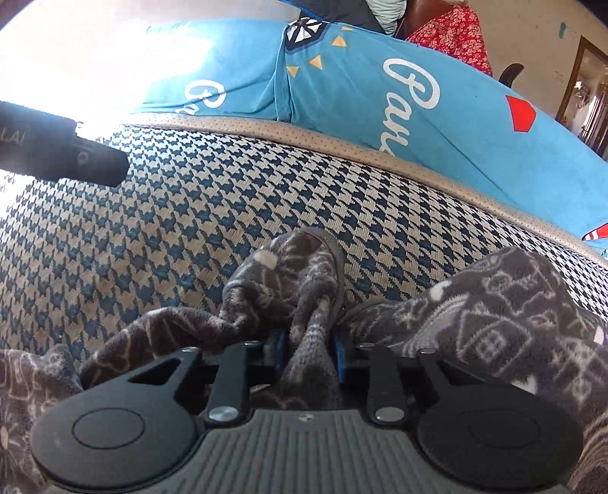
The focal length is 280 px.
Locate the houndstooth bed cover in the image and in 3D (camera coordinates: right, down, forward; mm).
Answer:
(198,228), at (-89, -29, 224)

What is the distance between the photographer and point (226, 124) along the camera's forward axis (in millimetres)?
344

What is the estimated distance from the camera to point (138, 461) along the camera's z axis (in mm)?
36

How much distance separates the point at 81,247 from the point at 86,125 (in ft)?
1.132

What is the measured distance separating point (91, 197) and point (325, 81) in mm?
315

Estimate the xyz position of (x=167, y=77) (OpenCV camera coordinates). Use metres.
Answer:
(-0.222, -0.300, 0.344)

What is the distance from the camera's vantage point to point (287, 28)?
284mm

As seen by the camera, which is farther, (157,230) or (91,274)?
(157,230)

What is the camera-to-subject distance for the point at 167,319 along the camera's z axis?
0.387 feet

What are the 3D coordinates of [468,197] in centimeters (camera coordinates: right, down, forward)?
(21.0, -8.6, 31.5)

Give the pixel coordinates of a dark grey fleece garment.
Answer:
(494, 315)

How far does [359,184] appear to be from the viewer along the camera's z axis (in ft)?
0.963

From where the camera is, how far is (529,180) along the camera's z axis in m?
0.306

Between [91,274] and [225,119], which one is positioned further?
[225,119]

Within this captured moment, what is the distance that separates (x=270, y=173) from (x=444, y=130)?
235 millimetres

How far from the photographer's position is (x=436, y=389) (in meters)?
0.061

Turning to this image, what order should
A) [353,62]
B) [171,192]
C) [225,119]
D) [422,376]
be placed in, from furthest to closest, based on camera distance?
[225,119], [353,62], [171,192], [422,376]

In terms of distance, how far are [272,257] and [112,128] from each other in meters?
0.411

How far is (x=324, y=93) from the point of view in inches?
12.62
